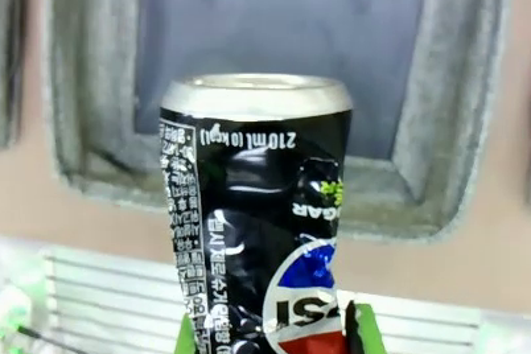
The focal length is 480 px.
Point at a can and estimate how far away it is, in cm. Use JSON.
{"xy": [255, 143], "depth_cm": 10.0}
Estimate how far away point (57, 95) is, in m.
0.299
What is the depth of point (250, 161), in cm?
10.2
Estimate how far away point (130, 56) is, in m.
0.349
